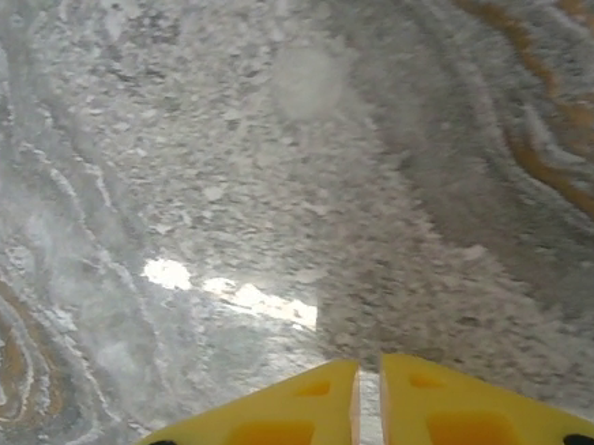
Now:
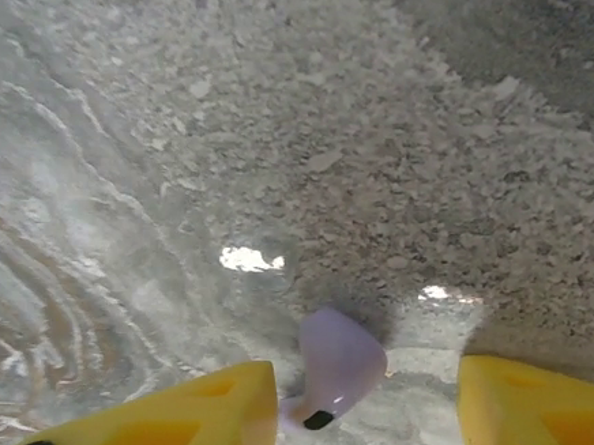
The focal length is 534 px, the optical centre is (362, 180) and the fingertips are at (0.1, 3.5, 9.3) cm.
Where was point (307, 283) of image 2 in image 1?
[271, 371]
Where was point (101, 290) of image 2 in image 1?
[68, 341]
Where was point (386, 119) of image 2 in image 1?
[371, 254]
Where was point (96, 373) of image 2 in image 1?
[38, 416]
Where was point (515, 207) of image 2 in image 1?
[463, 344]
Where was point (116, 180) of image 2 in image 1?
[112, 249]
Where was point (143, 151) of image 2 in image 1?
[146, 231]
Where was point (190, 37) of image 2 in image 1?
[215, 150]
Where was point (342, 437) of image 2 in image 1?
out of view
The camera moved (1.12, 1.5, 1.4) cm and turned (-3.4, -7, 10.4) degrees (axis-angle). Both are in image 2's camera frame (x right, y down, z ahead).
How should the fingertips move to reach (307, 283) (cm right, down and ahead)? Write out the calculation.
Same point in image 1: (271, 371)
Lens distortion: small
Without the rotation = (271, 371) rotated by (3.4, 7, -10.4) degrees = (370, 342)
Shift in x = 370 - 307 = 63 px
Pixels from centre = 370 - 362 = 8 px
Depth = (focal length * move right - pixels from centre * move ahead) / shift = (534 * 1.12 - 8 * 1.4) / 63 = (598.08 - 11.2) / 63 = 586.88 / 63 = 9.3 cm
Right of the camera = (x - centre x) * depth / focal length = (307 - 362) * 9.3 / 534 = -1.0 cm
Down from the camera = (y - centre y) * depth / focal length = (283 - 180) * 9.3 / 534 = 1.8 cm
Offset = (right, down, depth) - fingertips = (-1.0, 1.8, 9.3) - (0.1, 3.5, 9.3) = (-1.1, -1.7, 0.0) cm
If I closed now, would that point be between the fingertips? maybe
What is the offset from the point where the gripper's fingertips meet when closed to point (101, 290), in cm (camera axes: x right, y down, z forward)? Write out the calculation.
Same point in image 1: (68, 341)
Lens distortion: small
Without the rotation = (68, 341) rotated by (3.4, 7, -10.4) degrees = (180, 341)
Shift in x = 180 - 101 = 79 px
Pixels from centre = 180 - 362 = -182 px
Depth = (focal length * move right - pixels from centre * move ahead) / shift = (534 * 1.12 - (-182) * 1.4) / 79 = (598.08 - (-254.8)) / 79 = 852.88 / 79 = 10.8 cm
Right of the camera = (x - centre x) * depth / focal length = (101 - 362) * 10.8 / 534 = -5.3 cm
Down from the camera = (y - centre y) * depth / focal length = (290 - 180) * 10.8 / 534 = 2.2 cm
Offset = (right, down, depth) - fingertips = (-5.3, 2.2, 10.8) - (0.1, 3.5, 9.3) = (-5.4, -1.3, 1.5) cm
If I closed now, would that point be between the fingertips? no
